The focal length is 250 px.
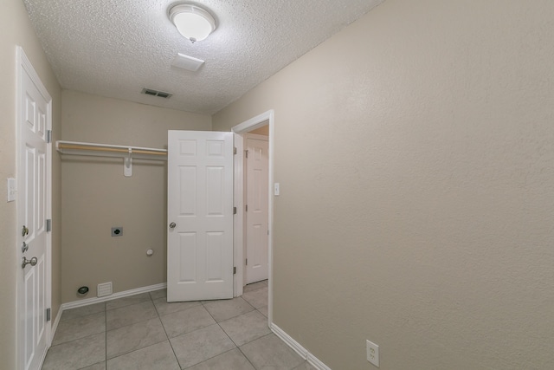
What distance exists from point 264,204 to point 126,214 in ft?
5.77

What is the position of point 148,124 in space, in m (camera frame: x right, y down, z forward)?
(-1.66, -0.78, 3.17)

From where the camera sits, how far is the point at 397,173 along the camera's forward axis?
1.37 m

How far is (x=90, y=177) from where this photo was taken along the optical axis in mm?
2809

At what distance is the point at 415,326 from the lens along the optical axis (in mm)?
1282

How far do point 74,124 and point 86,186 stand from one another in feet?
2.32

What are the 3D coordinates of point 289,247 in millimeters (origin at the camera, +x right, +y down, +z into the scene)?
(110, 544, 2141)

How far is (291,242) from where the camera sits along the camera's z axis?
2.12 meters

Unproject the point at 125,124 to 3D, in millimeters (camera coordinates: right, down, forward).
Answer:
(-1865, -748, 3025)

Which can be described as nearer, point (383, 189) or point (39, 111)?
point (383, 189)

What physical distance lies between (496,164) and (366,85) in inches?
32.2

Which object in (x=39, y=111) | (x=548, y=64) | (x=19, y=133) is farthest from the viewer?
(x=39, y=111)

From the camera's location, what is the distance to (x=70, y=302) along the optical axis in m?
2.68

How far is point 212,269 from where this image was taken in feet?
9.62

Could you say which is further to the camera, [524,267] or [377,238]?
[377,238]

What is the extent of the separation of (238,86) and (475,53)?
81.8 inches

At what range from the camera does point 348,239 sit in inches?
64.6

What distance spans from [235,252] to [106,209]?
5.26ft

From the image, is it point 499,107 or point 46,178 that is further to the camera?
point 46,178

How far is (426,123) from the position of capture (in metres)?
1.25

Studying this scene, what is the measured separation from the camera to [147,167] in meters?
3.16

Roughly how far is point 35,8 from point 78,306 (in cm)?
280

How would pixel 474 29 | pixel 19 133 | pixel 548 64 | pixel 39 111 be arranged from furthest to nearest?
pixel 39 111, pixel 19 133, pixel 474 29, pixel 548 64
